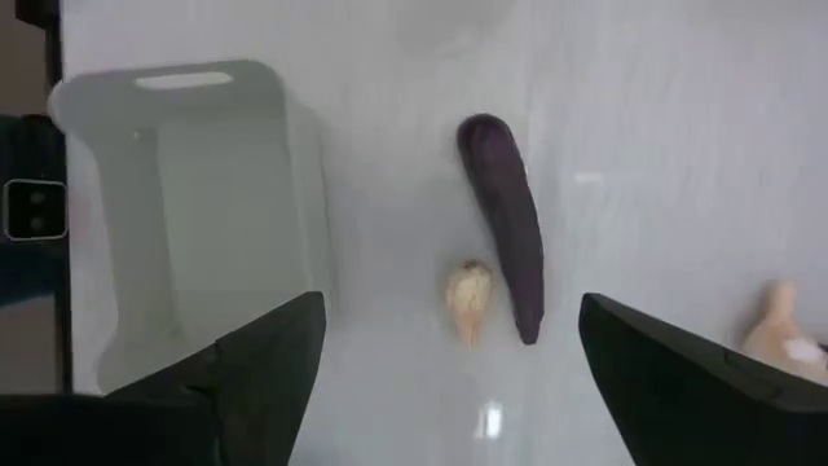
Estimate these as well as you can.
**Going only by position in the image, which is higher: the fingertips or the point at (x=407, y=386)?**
the fingertips

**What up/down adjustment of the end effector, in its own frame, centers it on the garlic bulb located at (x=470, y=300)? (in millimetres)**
down: 84 mm

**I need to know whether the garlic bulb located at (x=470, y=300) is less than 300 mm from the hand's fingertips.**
yes

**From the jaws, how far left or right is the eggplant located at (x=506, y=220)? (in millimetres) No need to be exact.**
right: 49 mm

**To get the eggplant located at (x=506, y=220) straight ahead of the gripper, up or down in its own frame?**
down

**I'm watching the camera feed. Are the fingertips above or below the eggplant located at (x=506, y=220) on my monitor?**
below

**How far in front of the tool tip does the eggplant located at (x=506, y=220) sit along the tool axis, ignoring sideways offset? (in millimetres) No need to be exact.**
168 mm

